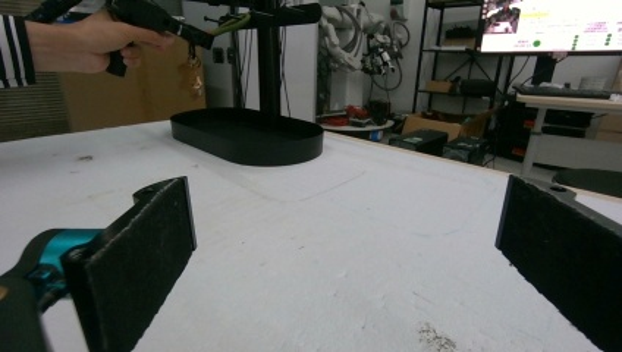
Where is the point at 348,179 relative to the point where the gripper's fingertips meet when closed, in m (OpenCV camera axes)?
(0.034, -0.002, 0.253)

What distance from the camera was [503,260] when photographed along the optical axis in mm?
225

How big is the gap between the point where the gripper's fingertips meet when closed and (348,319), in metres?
0.095

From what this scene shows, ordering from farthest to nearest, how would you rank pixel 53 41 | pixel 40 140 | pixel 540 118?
pixel 540 118 → pixel 40 140 → pixel 53 41

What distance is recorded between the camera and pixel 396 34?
3219mm

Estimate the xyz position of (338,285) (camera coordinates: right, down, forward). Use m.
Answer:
(0.017, 0.068, 0.198)

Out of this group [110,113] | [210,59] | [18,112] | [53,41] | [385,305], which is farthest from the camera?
[18,112]

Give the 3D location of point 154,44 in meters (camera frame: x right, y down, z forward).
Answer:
(-0.216, -0.181, 0.439)

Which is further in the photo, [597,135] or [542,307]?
[597,135]

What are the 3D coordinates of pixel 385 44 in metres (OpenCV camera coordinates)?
(0.689, -1.214, 2.951)

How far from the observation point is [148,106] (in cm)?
170.5

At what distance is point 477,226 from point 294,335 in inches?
7.40

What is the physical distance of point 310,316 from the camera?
17.5 cm

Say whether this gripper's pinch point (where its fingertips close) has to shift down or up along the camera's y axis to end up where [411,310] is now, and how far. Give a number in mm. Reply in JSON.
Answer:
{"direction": "down", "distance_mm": 70}

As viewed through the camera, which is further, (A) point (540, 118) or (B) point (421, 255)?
(A) point (540, 118)

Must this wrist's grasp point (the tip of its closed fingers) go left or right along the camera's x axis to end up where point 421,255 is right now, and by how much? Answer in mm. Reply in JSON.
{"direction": "right", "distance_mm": 71}

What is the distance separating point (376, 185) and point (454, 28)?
9.829ft

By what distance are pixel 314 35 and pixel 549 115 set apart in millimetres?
1776

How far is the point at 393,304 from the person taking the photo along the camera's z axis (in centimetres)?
18.4

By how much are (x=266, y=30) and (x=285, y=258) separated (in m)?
0.409

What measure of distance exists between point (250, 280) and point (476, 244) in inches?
6.74

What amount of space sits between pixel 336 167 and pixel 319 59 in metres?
2.719

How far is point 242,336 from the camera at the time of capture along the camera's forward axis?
0.528 feet

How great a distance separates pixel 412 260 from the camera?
0.223 meters

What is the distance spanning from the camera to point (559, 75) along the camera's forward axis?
2.408 meters

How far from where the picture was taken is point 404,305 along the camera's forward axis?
7.18 inches
